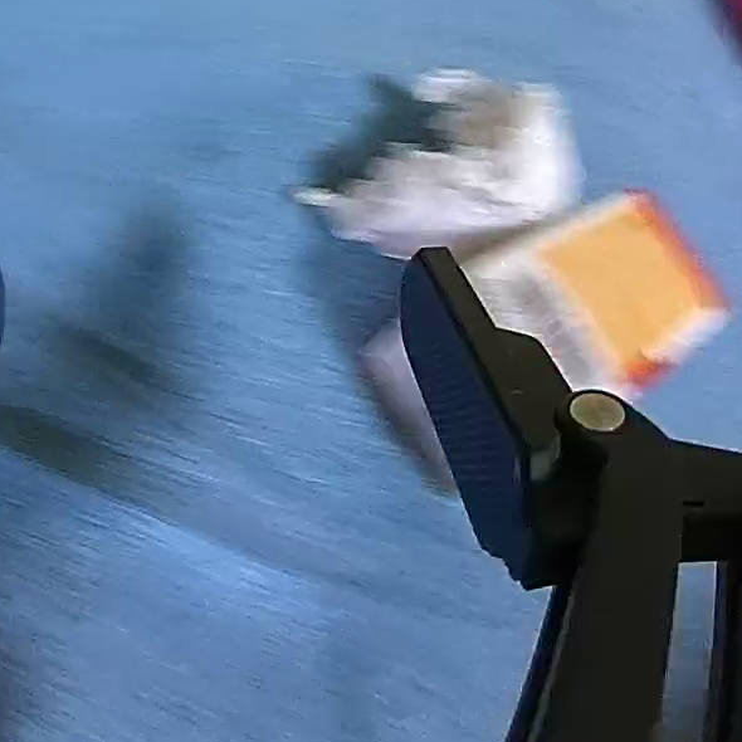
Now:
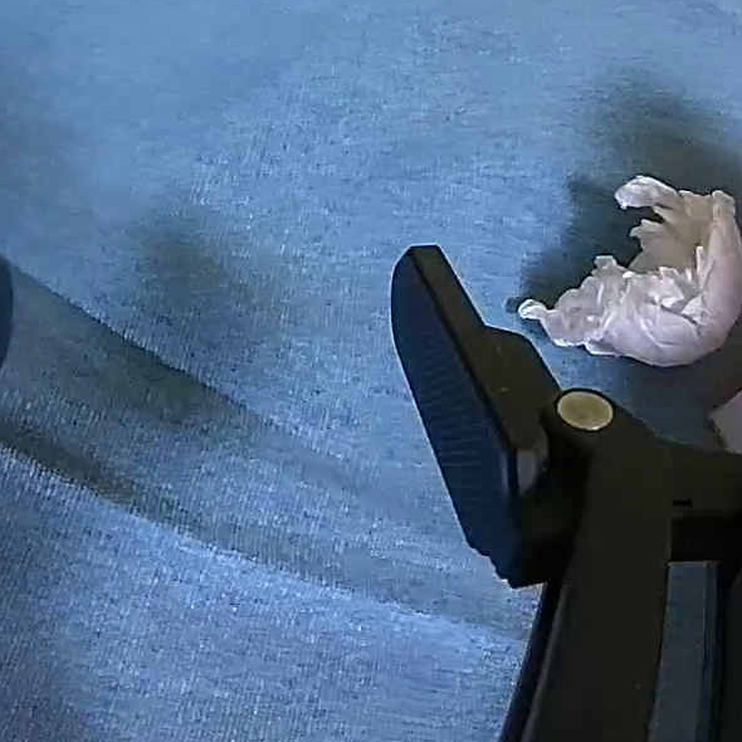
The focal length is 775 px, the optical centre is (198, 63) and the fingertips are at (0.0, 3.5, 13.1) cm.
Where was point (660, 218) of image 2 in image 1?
[463, 109]
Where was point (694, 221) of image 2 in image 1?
[503, 112]
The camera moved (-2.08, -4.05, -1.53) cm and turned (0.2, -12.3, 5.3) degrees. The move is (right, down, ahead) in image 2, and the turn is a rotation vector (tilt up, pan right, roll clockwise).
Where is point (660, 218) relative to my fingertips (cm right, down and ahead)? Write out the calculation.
Same point in image 1: (463, 109)
Lens distortion: too large to triangulate
Depth by eye ≈ 20.1 cm
Right of the camera ≈ 14.0 cm
Down from the camera ≈ 4.7 cm
From the fingertips = (right, down, depth) - fingertips = (14.0, 4.7, 20.1) - (0.0, 3.5, 13.1) = (14.0, 1.2, 7.0) cm
Between the fingers? no
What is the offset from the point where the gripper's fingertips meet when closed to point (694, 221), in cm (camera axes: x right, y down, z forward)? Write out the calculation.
Same point in image 1: (503, 112)
Lens distortion: too large to triangulate
Depth by eye ≈ 18.8 cm
Right of the camera ≈ 14.4 cm
Down from the camera ≈ 4.6 cm
From the fingertips = (right, down, depth) - fingertips = (14.4, 4.6, 18.8) - (0.0, 3.5, 13.1) = (14.4, 1.1, 5.7) cm
Between the fingers? no
